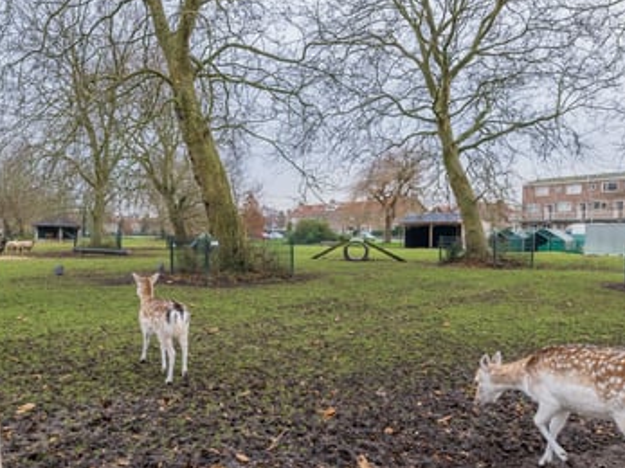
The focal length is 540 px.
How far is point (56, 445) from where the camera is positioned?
4.46 meters

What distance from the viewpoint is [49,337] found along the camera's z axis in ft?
29.6

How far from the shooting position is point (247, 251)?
759 inches

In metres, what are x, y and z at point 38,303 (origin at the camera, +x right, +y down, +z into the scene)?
(-7.05, 1.79, 13.09)

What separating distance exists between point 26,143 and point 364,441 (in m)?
13.8

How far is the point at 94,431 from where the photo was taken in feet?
16.0

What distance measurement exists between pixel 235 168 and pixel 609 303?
1912 cm

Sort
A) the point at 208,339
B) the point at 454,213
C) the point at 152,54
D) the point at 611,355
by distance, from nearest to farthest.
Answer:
the point at 611,355
the point at 208,339
the point at 152,54
the point at 454,213

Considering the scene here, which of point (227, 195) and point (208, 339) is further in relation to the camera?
point (227, 195)

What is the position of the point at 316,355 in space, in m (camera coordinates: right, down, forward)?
(0.02, 1.89, 8.21)

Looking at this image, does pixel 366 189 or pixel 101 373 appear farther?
pixel 366 189

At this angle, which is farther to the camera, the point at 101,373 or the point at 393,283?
the point at 393,283

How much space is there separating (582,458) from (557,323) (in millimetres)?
6823

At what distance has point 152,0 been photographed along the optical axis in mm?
16188

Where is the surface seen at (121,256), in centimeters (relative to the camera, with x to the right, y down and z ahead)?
(-1167, 141, 3167)

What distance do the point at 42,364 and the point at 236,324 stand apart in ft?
13.5

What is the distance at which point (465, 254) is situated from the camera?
94.0ft

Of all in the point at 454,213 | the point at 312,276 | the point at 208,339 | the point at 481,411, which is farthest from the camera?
the point at 454,213

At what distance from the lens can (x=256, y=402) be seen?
592cm

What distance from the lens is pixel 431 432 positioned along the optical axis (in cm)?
528

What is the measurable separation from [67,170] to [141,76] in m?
3.96

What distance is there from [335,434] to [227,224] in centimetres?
1393

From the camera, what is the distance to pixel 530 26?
23.2m
